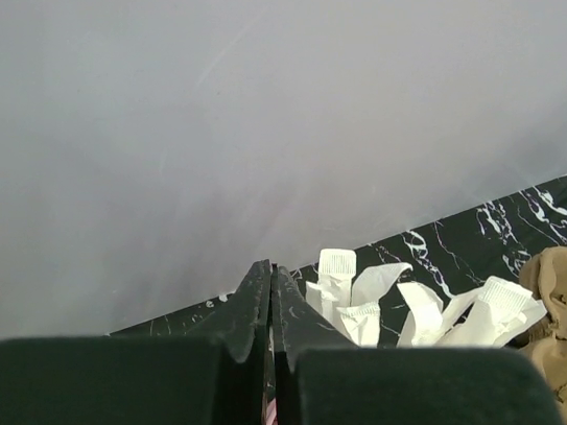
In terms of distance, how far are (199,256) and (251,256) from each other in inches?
2.07

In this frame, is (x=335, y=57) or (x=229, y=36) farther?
(x=335, y=57)

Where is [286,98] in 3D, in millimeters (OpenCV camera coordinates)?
(1, -55, 199)

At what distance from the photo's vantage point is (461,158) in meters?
0.368

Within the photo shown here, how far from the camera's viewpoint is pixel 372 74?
0.214m

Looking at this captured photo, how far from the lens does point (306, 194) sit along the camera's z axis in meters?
0.286

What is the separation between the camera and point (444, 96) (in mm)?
267

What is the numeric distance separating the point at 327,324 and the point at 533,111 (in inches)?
14.12

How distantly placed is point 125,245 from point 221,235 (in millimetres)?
66

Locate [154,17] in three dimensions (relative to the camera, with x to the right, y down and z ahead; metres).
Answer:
(-0.043, -0.065, 0.136)

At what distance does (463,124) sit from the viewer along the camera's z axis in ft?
1.032

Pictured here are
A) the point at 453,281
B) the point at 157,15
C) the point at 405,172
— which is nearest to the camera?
the point at 157,15

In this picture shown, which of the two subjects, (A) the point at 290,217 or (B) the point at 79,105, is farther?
(A) the point at 290,217

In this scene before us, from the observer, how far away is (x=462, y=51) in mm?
237

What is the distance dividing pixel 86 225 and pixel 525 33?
0.279 metres

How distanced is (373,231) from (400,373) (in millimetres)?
388

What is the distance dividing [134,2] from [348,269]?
121 millimetres

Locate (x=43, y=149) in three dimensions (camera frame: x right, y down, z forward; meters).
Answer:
(-0.093, -0.024, 0.156)

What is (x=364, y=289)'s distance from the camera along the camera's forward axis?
166 mm

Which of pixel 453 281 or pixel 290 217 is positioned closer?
pixel 290 217

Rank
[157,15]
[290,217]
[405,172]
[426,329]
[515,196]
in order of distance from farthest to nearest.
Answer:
[515,196], [405,172], [290,217], [426,329], [157,15]

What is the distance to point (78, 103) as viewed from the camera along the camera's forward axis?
148 millimetres

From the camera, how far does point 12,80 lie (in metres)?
0.130
